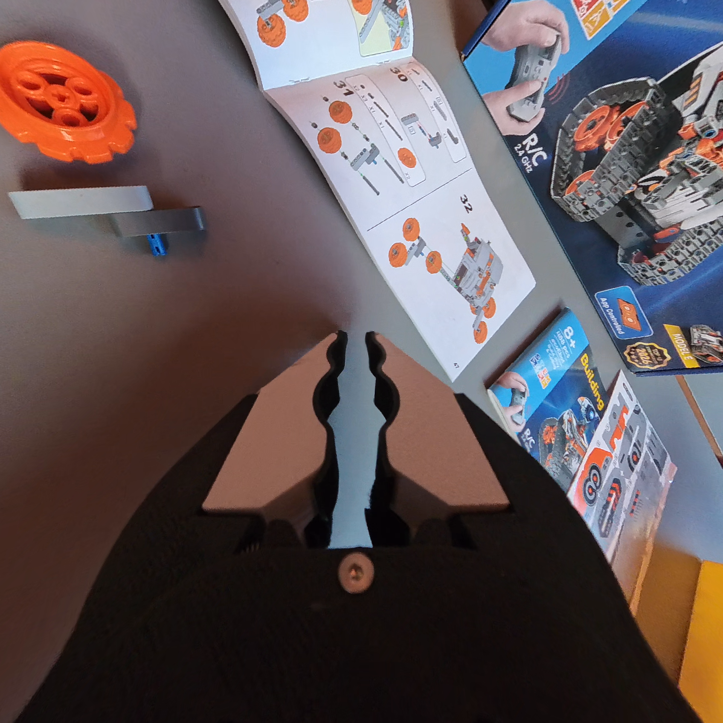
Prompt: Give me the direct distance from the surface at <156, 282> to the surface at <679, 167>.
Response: around 30.7 centimeters

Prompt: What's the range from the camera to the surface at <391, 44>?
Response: around 19.1 centimeters

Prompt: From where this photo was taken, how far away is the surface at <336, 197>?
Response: around 16.2 centimeters

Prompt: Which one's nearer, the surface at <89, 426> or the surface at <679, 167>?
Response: the surface at <89, 426>

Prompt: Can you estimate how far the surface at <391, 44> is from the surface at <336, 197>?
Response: around 12.0 centimeters

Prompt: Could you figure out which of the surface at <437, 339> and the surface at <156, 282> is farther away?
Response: the surface at <437, 339>

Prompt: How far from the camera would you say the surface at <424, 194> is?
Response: around 19.4 centimeters

